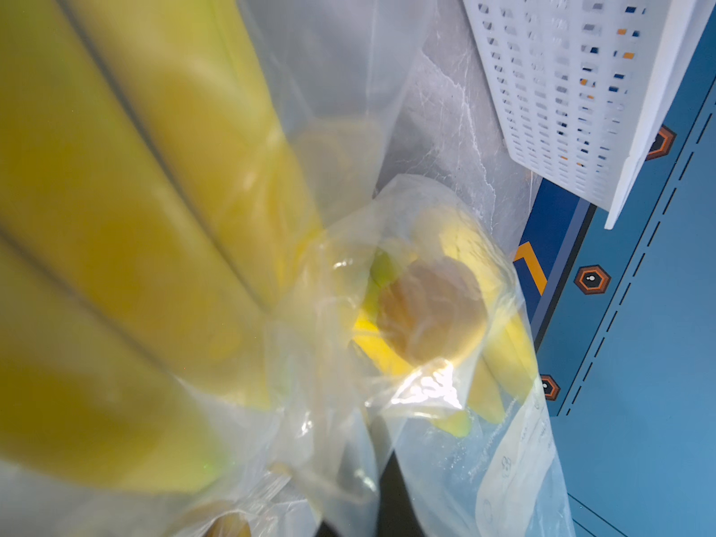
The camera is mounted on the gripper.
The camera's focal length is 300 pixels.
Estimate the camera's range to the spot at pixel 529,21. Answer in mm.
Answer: 141 mm
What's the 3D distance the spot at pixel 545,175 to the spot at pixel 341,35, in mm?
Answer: 230 mm
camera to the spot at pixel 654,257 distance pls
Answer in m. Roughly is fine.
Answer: 0.41 m
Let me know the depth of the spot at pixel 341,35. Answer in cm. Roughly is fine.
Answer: 12 cm
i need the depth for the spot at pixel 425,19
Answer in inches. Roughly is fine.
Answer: 6 in
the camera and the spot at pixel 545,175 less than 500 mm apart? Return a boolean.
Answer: true
